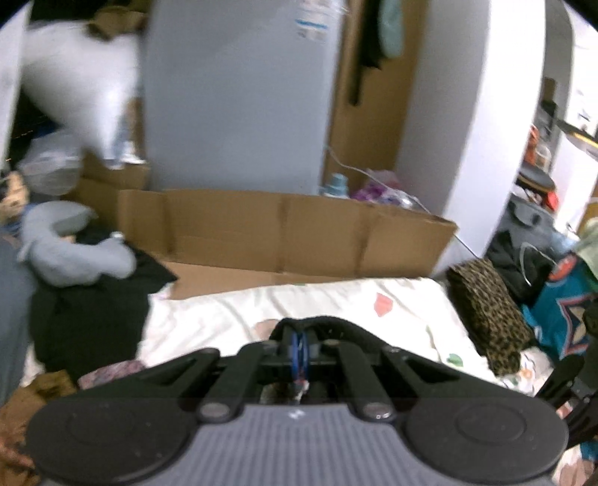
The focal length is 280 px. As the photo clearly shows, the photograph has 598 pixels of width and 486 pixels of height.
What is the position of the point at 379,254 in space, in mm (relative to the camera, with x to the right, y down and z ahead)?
(206, -24, 667)

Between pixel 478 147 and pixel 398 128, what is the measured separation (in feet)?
1.101

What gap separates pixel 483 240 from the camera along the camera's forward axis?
0.659 meters

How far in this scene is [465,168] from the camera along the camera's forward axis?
53.5 cm

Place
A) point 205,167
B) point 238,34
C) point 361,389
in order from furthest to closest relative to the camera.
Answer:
1. point 205,167
2. point 238,34
3. point 361,389

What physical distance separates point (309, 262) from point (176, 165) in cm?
40.1

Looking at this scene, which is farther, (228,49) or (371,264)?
(371,264)

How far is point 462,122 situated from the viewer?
505mm

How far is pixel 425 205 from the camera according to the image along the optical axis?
2.182 feet

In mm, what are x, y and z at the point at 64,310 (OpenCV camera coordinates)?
(-429, 84, 375)

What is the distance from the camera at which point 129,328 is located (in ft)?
1.358

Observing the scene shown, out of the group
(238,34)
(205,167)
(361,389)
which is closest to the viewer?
(361,389)

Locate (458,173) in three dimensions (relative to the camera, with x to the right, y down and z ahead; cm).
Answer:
(38.1, -21.4, 54.4)

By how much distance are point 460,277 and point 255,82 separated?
0.653 meters

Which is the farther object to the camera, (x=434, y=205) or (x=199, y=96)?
(x=434, y=205)

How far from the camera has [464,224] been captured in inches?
24.72

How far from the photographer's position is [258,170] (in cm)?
59.9

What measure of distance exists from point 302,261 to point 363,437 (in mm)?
645

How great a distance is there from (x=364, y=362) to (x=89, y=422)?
8.2 centimetres

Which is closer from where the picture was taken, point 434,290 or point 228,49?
point 228,49

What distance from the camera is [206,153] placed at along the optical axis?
22.05 inches

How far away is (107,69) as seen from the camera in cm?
37.7

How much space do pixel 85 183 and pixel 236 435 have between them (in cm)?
70.0
